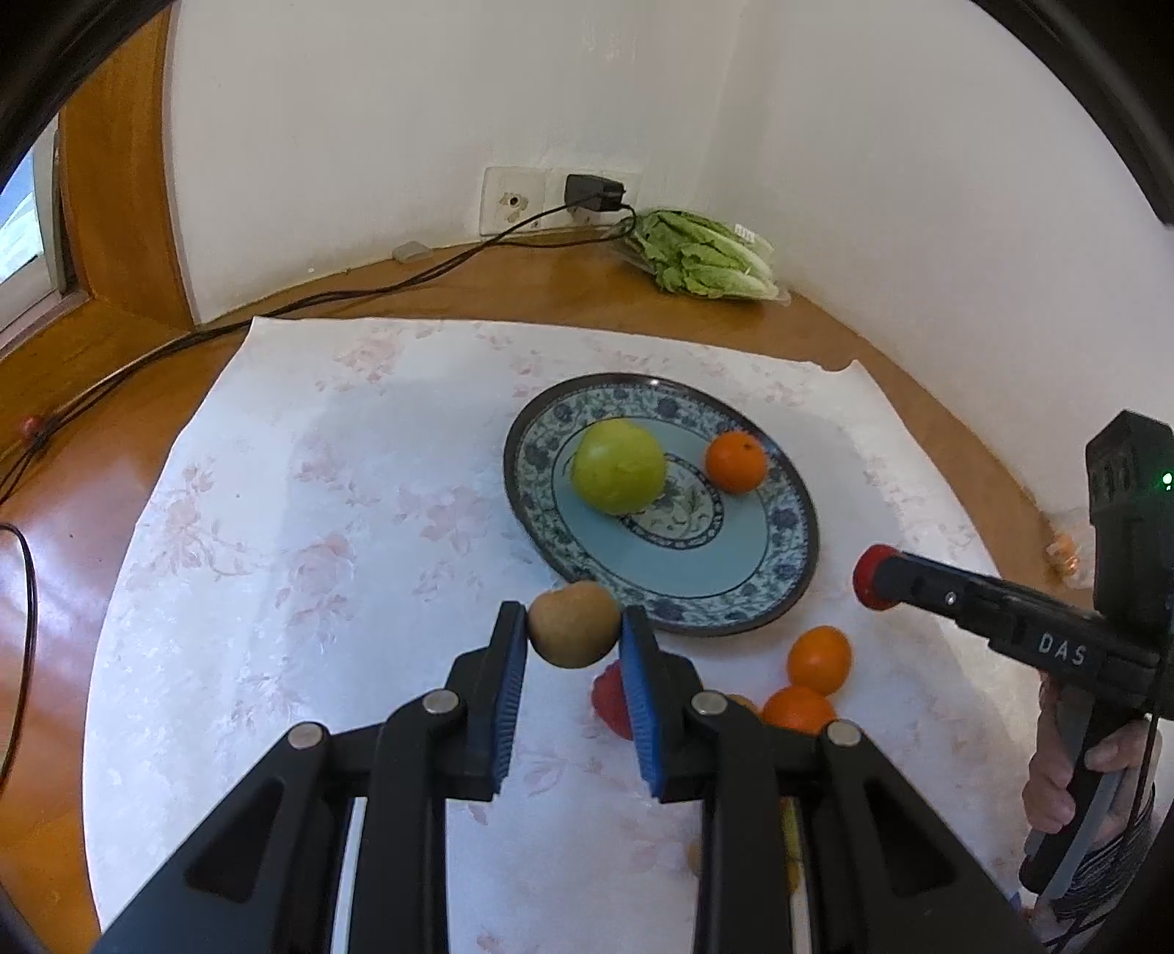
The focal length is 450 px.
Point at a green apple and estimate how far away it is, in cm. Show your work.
Position in the image: (618, 466)
Endpoints: (575, 450), (666, 486)
Size in the image = √((666 − 575)² + (486 − 450)²) = 98 px
True size ≈ 4.5 cm
Depth = focal length × true size / size in the image = 450 × 4.5 / 98 = 20.7 cm
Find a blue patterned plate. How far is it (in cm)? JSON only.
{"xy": [733, 569], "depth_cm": 21.1}
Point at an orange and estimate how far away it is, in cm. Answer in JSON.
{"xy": [735, 460], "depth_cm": 23.0}
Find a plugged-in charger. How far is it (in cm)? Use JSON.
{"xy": [594, 193], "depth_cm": 44.4}
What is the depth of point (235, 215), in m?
0.25
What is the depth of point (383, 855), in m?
0.04
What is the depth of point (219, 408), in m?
0.22
